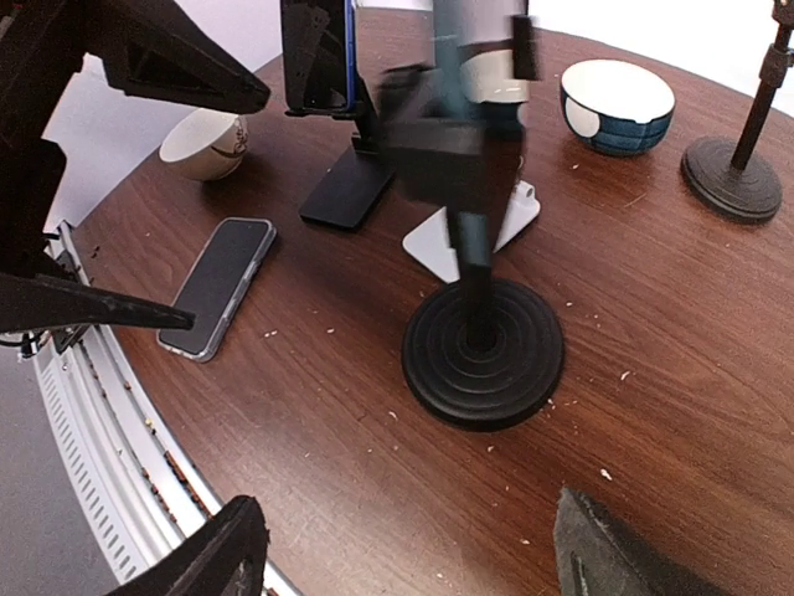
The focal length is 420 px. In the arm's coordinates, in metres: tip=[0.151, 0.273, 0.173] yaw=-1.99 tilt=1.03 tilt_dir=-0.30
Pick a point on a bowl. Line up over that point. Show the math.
Bowl: at (618, 104)
Spot straight below the gripper: (466, 536)
Error right in the image ≈ 0.175 m
Error up in the image ≈ 0.303 m
Image right, in the arm's axes = (cos(yaw), sin(yaw)) = (cos(-1.99), sin(-1.99)) = (-0.407, -0.913)
Image up, in the arm's axes = (-sin(yaw), cos(yaw)) = (0.913, -0.407)
Move = error right * image right + error up * image up = 0.175 * (-0.407, -0.913) + 0.303 * (0.913, -0.407) = (0.205, -0.283) m
Goal = tip + move = (0.151, 0.273) + (0.205, -0.283) = (0.356, -0.010) m
Distance to move = sqrt(0.205^2 + (-0.283)^2) = 0.349 m
Lined up to begin with (within 0.02 m)? 0.349 >= 0.02, so no
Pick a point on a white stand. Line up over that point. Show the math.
White stand: at (426, 242)
Spot straight below the gripper: (466, 536)
Error right in the image ≈ -0.013 m
Error up in the image ≈ 0.224 m
Image right, in the arm's axes = (cos(yaw), sin(yaw)) = (cos(-1.99), sin(-1.99)) = (-0.407, -0.913)
Image up, in the arm's axes = (-sin(yaw), cos(yaw)) = (0.913, -0.407)
Move = error right * image right + error up * image up = -0.013 * (-0.407, -0.913) + 0.224 * (0.913, -0.407) = (0.210, -0.079) m
Goal = tip + move = (0.151, 0.273) + (0.210, -0.079) = (0.361, 0.194) m
Distance to move = sqrt(0.210^2 + (-0.079)^2) = 0.224 m
Lined up to begin with (within 0.02 m)? 0.224 >= 0.02, so no
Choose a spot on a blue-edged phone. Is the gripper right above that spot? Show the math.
Blue-edged phone: at (318, 27)
Spot straight below the gripper: (466, 536)
Error right in the image ≈ -0.064 m
Error up in the image ≈ 0.327 m
Image right, in the arm's axes = (cos(yaw), sin(yaw)) = (cos(-1.99), sin(-1.99)) = (-0.407, -0.913)
Image up, in the arm's axes = (-sin(yaw), cos(yaw)) = (0.913, -0.407)
Move = error right * image right + error up * image up = -0.064 * (-0.407, -0.913) + 0.327 * (0.913, -0.407) = (0.325, -0.075) m
Goal = tip + move = (0.151, 0.273) + (0.325, -0.075) = (0.476, 0.198) m
Distance to move = sqrt(0.325^2 + (-0.075)^2) = 0.334 m
Lined up (within 0.02 m)? 0.334 >= 0.02, so no
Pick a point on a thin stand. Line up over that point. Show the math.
Thin stand: at (349, 191)
Spot straight below the gripper: (466, 536)
Error right in the image ≈ -0.084 m
Error up in the image ≈ 0.299 m
Image right, in the arm's axes = (cos(yaw), sin(yaw)) = (cos(-1.99), sin(-1.99)) = (-0.407, -0.913)
Image up, in the arm's axes = (-sin(yaw), cos(yaw)) = (0.913, -0.407)
Move = error right * image right + error up * image up = -0.084 * (-0.407, -0.913) + 0.299 * (0.913, -0.407) = (0.307, -0.045) m
Goal = tip + move = (0.151, 0.273) + (0.307, -0.045) = (0.458, 0.228) m
Distance to move = sqrt(0.307^2 + (-0.045)^2) = 0.310 m
Lined up to begin with (within 0.02 m)? 0.310 >= 0.02, so no
